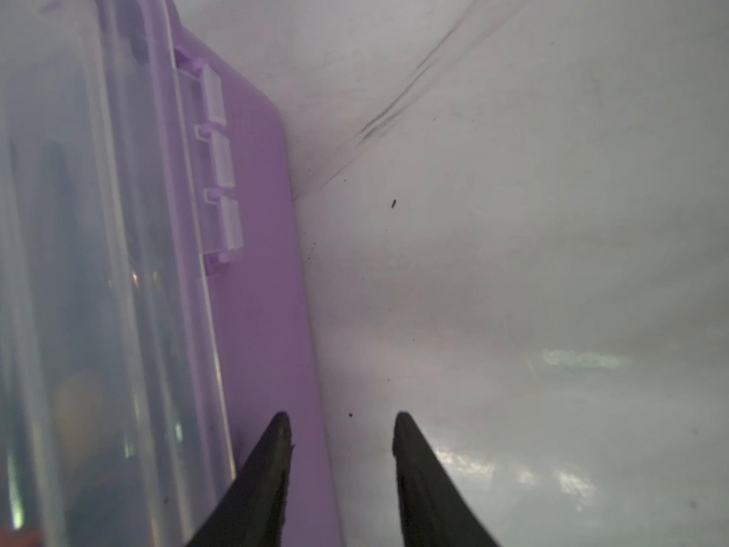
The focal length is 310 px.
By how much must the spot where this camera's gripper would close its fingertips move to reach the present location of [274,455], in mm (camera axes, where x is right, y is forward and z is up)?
(-13, -21, 4)

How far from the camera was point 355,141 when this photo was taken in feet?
0.429

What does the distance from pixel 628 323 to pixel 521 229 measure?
4.4 cm

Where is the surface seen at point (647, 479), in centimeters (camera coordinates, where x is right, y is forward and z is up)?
(9.6, 11.6, -6.6)

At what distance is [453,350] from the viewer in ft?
0.426

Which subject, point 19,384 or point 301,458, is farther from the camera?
point 301,458

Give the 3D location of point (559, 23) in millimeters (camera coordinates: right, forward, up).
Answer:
(67, 108, 81)

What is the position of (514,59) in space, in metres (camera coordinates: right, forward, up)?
(0.054, 0.112, 0.073)

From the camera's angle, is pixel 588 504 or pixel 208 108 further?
pixel 588 504

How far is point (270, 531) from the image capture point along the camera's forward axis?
0.075 metres

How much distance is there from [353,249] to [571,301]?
3.30 inches

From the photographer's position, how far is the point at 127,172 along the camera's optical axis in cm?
6.6

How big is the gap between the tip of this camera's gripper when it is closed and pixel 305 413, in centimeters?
4.0

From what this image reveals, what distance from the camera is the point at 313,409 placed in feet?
0.456

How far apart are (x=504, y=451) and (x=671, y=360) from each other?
0.062 m

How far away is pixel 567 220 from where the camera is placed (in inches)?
4.47

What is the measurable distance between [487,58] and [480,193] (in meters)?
0.047

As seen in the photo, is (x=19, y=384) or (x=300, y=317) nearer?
(x=19, y=384)

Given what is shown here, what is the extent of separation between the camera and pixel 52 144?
0.066m

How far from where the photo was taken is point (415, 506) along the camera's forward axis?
0.250ft

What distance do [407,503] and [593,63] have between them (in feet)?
0.463

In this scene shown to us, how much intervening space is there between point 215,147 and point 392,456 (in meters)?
0.137

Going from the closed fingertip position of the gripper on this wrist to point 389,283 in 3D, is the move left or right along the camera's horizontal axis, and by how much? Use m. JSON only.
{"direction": "right", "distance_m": 0.019}

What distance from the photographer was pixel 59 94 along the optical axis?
0.066 metres

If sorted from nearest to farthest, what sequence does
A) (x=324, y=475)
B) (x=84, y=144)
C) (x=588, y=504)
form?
(x=84, y=144), (x=588, y=504), (x=324, y=475)

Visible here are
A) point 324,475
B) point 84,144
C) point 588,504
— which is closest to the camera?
point 84,144

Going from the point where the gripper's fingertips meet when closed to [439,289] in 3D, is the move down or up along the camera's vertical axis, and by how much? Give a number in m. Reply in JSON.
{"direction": "up", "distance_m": 0.040}
